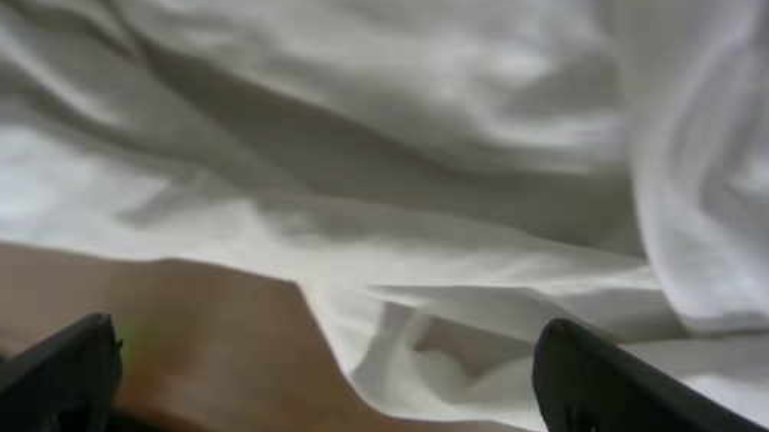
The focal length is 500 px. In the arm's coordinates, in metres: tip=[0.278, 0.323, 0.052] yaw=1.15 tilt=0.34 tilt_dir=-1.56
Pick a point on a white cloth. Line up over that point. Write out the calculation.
White cloth: at (434, 100)
Spot straight below the gripper: (371, 225)
Gap right in the picture ≈ 0.009 m
Gap up in the picture ≈ 0.025 m
Picture right, in the arm's axes = (cos(yaw), sin(yaw)) = (cos(1.15), sin(1.15)) = (0.408, 0.913)
Picture up, in the arm's axes = (-sin(yaw), cos(yaw)) = (-0.913, 0.408)
Move = gap right × picture right + gap up × picture up = 0.009 × (0.408, 0.913) + 0.025 × (-0.913, 0.408) = (-0.019, 0.018) m
Goal = tip + move = (0.278, 0.323) + (-0.019, 0.018) = (0.259, 0.341) m
Length of the move = √((-0.019)² + 0.018²) = 0.026 m
Already lined up (within 0.02 m)? 0.026 ≥ 0.02, so no
